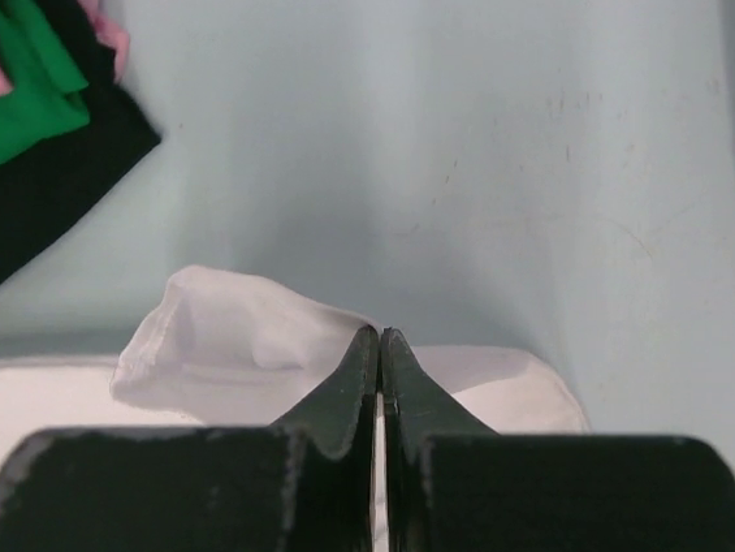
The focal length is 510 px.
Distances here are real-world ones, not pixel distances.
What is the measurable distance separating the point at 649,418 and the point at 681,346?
0.148 ft

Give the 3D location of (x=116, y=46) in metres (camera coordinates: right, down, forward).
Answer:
(-0.158, -0.145, 0.324)

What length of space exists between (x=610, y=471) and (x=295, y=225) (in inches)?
11.47

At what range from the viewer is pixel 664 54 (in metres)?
0.28

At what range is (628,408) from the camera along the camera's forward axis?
0.944ft

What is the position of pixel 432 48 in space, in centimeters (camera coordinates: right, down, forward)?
(3.9, -13.5, 30.1)

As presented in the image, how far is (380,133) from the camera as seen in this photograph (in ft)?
1.00

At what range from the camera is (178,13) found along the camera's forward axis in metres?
0.32

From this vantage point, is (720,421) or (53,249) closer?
(720,421)

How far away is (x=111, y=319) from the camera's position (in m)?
0.33

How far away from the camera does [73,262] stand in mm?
337

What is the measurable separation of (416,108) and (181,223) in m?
0.16

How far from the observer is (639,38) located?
28.4 cm

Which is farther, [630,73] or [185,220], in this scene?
[185,220]

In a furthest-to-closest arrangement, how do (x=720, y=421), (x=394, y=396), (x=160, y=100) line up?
(x=160, y=100) > (x=720, y=421) > (x=394, y=396)

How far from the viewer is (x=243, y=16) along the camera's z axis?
31.7 centimetres

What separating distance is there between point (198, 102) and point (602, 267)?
0.27m

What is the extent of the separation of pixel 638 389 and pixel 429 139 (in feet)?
0.62

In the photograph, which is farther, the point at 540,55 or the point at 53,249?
the point at 53,249

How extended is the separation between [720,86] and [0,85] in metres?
0.38

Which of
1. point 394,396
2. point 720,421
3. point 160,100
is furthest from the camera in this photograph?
point 160,100

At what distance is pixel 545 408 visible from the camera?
29.3cm

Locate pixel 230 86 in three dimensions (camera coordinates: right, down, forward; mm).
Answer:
(-85, -118, 319)
